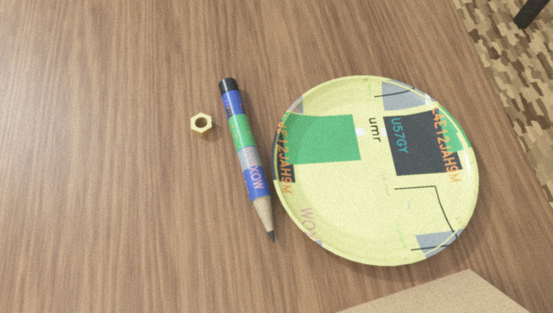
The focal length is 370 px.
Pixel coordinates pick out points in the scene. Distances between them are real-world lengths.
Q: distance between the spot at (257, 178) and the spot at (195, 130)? 0.066 m.
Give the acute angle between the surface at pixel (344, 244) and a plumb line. 65 degrees.
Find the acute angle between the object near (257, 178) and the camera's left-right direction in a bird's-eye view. 73 degrees.
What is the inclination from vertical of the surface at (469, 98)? 90 degrees.
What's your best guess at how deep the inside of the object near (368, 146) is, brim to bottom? 0.010 m.
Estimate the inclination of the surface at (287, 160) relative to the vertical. 68 degrees.
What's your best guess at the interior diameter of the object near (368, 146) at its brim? 0.150 m.
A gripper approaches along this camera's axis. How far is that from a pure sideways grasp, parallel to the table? 65 degrees.
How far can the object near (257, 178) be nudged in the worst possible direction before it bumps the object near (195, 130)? 0.012 m.
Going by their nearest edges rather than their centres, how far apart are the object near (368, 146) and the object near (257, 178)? 0.005 m.
